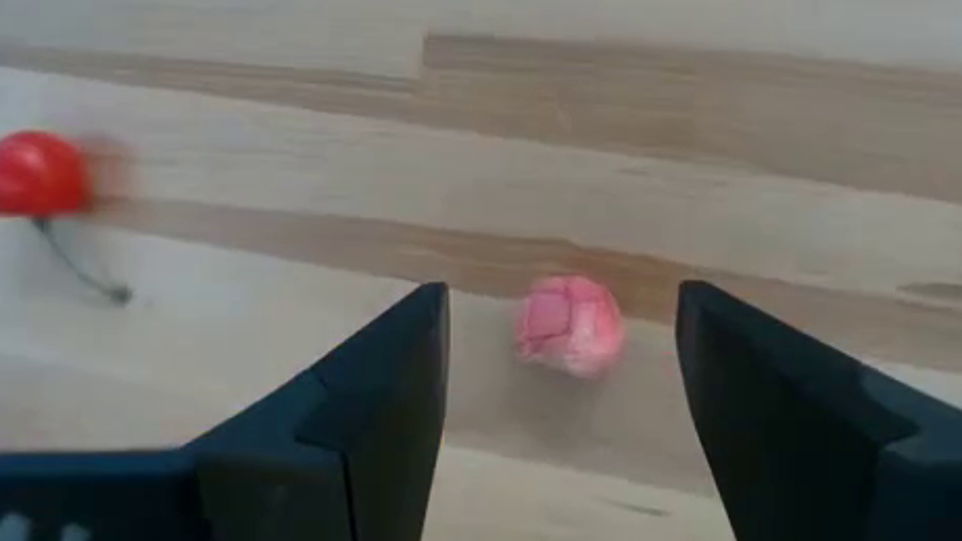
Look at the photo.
In image terms, to be aligned with the gripper, the red cherry @ <32, 174> must travel to the right.
The answer for where the red cherry @ <32, 174> is vertically in the image relative to the small pink fruit @ <570, 324> is up.
If the small pink fruit @ <570, 324> were picked up and set down at the red cherry @ <32, 174>, it would have traveled across the image to the left.
